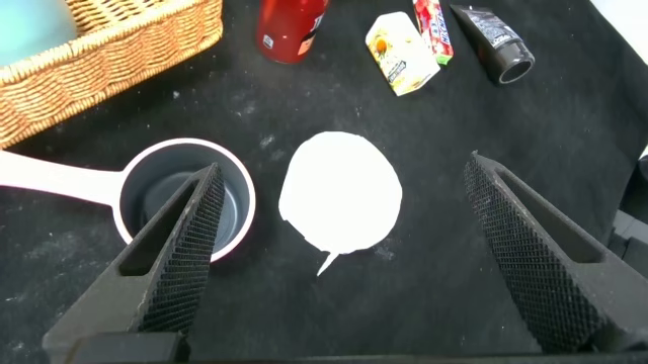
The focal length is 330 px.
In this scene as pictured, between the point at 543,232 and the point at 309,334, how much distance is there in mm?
216

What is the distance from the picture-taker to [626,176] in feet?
1.516

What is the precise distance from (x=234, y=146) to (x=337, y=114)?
0.112m

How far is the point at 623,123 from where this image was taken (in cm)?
49.8

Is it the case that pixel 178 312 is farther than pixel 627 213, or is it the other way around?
pixel 627 213

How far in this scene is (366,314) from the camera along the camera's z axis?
0.278 meters

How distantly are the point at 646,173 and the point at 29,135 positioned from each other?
2.385ft

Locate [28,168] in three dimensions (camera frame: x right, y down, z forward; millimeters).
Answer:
(-161, -7, 181)

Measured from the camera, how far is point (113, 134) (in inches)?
10.32

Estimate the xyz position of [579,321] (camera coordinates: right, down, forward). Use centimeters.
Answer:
(5.6, 3.0, 6.9)

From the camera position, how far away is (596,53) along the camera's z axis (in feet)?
1.773

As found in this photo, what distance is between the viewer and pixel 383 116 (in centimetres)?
35.7

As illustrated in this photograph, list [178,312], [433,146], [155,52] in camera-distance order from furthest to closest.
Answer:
[433,146], [155,52], [178,312]

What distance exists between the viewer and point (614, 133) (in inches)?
19.02

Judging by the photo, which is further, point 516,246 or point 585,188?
point 585,188

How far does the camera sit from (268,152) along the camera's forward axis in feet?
0.985

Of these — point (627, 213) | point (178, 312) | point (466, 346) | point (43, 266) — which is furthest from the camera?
point (627, 213)

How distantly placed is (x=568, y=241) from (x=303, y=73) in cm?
29.9

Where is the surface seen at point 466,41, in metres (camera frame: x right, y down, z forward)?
(0.204, -0.191, 0.446)

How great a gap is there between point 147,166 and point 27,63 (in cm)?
8.8

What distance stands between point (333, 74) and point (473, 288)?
0.863 feet

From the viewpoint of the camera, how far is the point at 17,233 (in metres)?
0.223

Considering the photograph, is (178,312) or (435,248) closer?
(178,312)
